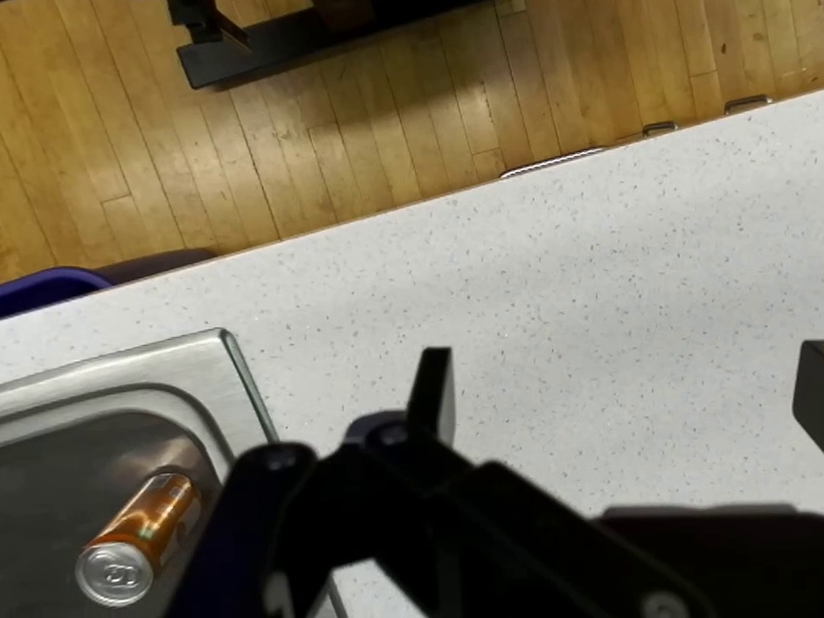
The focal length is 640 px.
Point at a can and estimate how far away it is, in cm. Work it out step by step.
Pixel: (124, 558)
Endpoints: (113, 519), (168, 559)
Span in pixels = √((168 − 113)² + (559 − 519)²) = 68 px
Actual span ≈ 5.3 cm
Depth = focal length × actual span ÷ span in pixels = 640 × 5.3 ÷ 68 = 49.9 cm
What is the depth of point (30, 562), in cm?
57.1
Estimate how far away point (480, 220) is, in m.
0.431
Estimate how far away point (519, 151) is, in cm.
127.7
